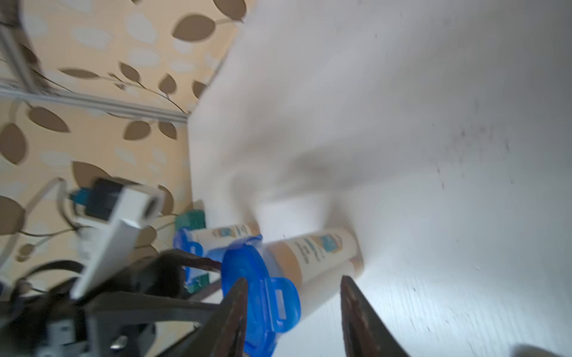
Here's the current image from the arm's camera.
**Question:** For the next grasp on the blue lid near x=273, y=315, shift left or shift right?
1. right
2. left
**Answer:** 2.

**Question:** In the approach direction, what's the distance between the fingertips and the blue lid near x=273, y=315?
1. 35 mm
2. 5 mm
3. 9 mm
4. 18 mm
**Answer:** 1.

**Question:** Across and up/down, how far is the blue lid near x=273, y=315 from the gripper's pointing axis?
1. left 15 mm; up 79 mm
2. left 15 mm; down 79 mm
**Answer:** 2.

